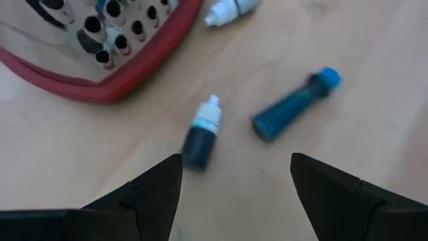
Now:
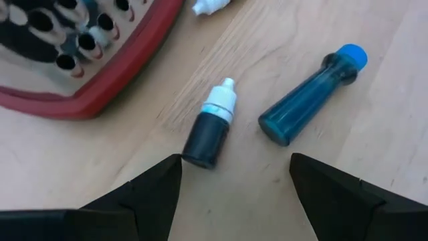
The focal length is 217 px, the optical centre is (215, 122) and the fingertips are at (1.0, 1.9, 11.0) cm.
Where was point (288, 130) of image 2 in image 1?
[274, 131]
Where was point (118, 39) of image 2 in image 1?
[143, 40]
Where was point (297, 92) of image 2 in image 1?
[283, 101]
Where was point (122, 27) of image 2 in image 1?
[148, 32]
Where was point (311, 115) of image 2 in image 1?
[292, 121]
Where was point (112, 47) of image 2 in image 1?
[138, 46]
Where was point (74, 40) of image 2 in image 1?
[112, 40]
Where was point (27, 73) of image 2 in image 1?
[71, 62]
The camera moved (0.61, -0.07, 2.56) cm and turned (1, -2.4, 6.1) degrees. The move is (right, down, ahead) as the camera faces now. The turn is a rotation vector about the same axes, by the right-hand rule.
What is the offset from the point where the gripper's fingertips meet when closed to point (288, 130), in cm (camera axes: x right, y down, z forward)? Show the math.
In image 1: (274, 131)
Lens distortion: small
Without the rotation = (274, 131) rotated by (-1, 2.4, -6.1) degrees = (285, 128)
Parallax in x = 285 - 288 = -3 px, too small to triangulate
Depth by eye ≈ 10.2 cm
Right of the camera = (x - centre x) · depth / focal length = (288 - 215) · 10.2 / 217 = 3.4 cm
Down from the camera = (y - centre y) · depth / focal length = (130 - 122) · 10.2 / 217 = 0.4 cm
Offset = (right, down, depth) - fingertips = (3.4, 0.4, 10.2) - (1.0, 1.9, 11.0) = (2.4, -1.5, -0.8) cm
Would the fingertips close on that exact spot? maybe
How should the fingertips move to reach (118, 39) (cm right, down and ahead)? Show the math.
In image 1: (143, 40)
Lens distortion: small
Without the rotation = (143, 40) rotated by (-1, 2.4, -6.1) degrees = (145, 53)
Parallax in x = 145 - 118 = 27 px
Pixels from centre = 145 - 215 = -70 px
Depth = (focal length · move right - pixels from centre · move ahead) / parallax = (217 · 0.61 - (-70) · 2.56) / 27 = (132.37 - (-179.2)) / 27 = 311.57 / 27 = 11.5 cm
Right of the camera = (x - centre x) · depth / focal length = (118 - 215) · 11.5 / 217 = -5.1 cm
Down from the camera = (y - centre y) · depth / focal length = (39 - 122) · 11.5 / 217 = -4.4 cm
Offset = (right, down, depth) - fingertips = (-5.1, -4.4, 11.5) - (1.0, 1.9, 11.0) = (-6.1, -6.3, 0.5) cm
Would the fingertips close on that exact spot? no
